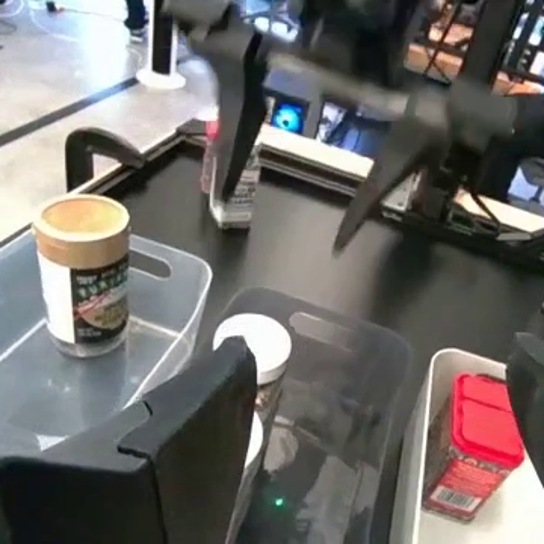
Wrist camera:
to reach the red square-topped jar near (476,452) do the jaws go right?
yes

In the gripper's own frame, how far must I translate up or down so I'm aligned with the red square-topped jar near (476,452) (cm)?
down by 15.7 cm

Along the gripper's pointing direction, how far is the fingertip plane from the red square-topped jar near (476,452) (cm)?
roughly 16.1 cm

